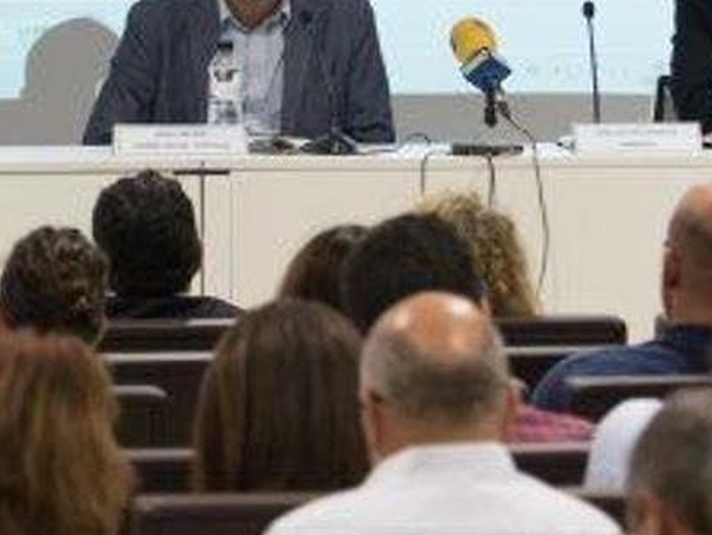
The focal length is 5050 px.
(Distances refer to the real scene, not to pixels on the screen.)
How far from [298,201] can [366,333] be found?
12.2 feet

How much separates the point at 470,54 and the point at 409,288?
4.00 metres

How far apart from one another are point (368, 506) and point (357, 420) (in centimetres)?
83

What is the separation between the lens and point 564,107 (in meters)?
15.9

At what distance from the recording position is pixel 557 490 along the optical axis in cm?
619

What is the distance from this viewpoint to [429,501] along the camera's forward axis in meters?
6.02

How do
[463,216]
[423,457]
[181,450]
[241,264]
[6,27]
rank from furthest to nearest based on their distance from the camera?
1. [6,27]
2. [241,264]
3. [463,216]
4. [181,450]
5. [423,457]

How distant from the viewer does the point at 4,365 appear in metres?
5.92

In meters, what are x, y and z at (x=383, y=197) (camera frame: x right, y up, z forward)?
(0.07, 0.16, 11.94)

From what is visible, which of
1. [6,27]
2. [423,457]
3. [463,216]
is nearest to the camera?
[423,457]

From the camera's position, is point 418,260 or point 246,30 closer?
point 418,260

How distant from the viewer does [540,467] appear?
22.8 ft

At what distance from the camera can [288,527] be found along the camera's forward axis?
5.98 meters

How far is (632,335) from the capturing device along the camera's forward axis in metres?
12.2

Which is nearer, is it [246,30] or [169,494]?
[169,494]

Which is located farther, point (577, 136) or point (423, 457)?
point (577, 136)

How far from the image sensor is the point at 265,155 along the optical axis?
1197 cm

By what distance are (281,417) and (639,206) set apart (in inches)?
207

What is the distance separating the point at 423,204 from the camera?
9.68 metres

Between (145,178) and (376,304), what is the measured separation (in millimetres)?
1741

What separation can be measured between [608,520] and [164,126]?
20.7 feet

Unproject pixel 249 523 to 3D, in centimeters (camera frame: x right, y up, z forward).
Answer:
(-13, -32, 623)

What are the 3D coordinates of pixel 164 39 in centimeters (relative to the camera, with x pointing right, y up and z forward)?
(-50, 60, 1319)
